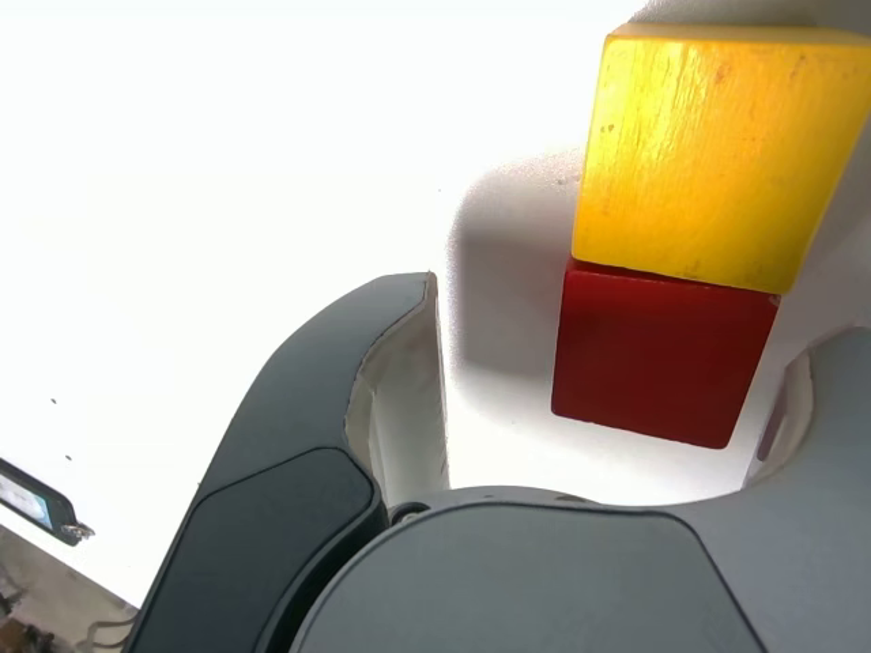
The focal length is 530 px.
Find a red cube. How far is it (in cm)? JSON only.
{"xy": [663, 357], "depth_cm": 11.1}
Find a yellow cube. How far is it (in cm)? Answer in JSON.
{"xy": [708, 151], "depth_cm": 9.0}
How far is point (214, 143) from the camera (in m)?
0.174
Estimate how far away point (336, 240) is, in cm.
17.7
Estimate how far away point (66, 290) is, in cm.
25.2
